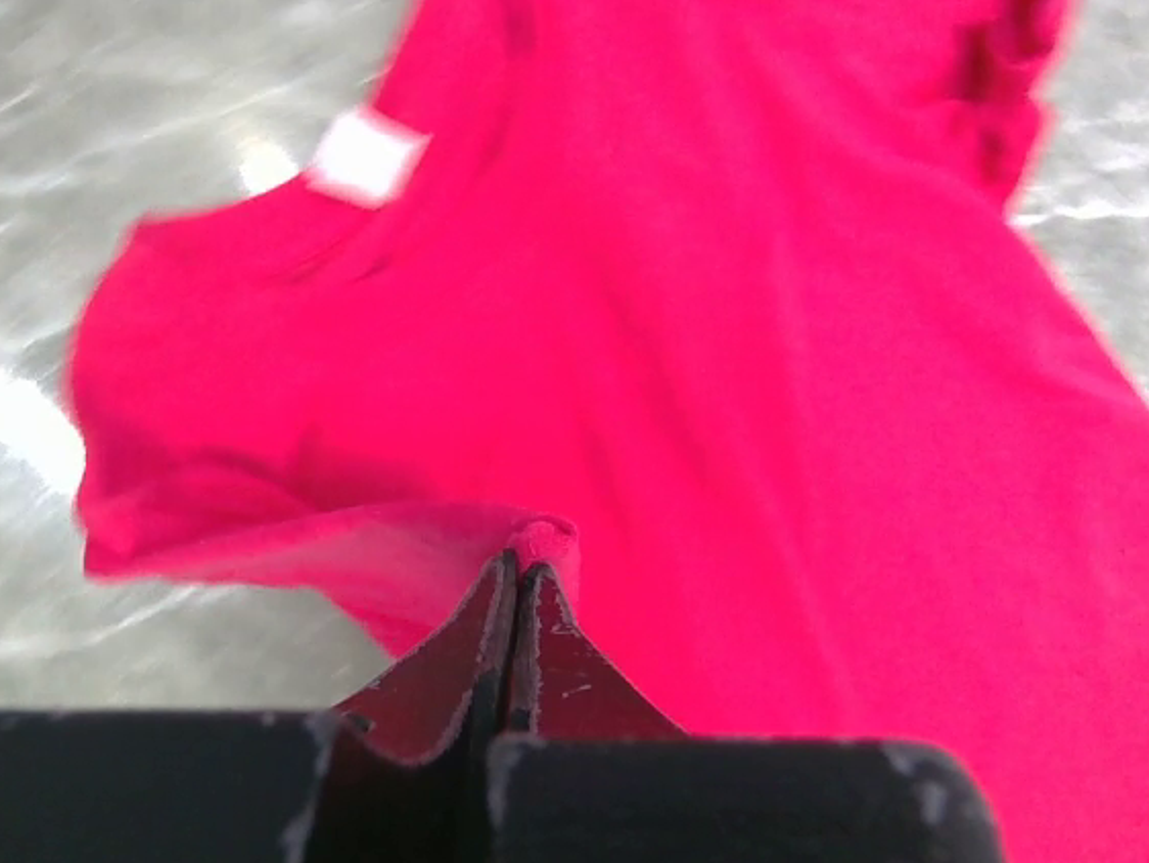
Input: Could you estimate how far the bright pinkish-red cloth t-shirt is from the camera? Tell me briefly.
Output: Depth: 32.9 centimetres.
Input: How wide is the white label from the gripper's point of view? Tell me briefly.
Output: roughly 3.0 centimetres
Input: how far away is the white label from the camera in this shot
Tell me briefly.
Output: 26.5 centimetres.
